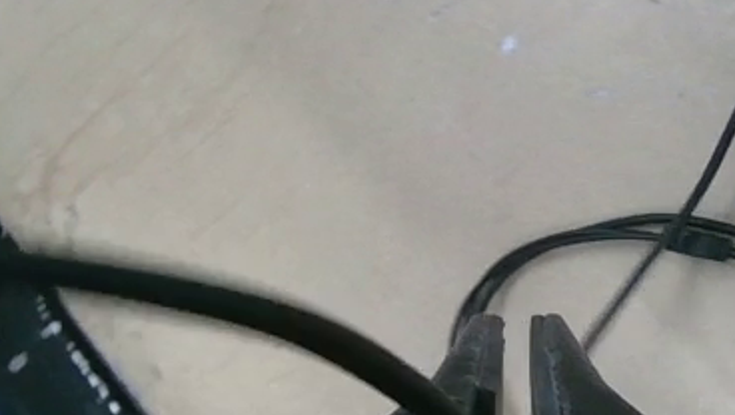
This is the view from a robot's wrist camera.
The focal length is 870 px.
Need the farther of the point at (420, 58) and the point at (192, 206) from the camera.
point at (192, 206)
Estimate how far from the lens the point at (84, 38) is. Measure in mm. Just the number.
429
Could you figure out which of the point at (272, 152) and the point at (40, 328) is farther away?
point at (40, 328)
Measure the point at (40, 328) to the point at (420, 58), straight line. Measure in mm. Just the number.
239
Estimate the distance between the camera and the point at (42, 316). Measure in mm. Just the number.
444
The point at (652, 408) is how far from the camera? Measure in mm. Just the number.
272
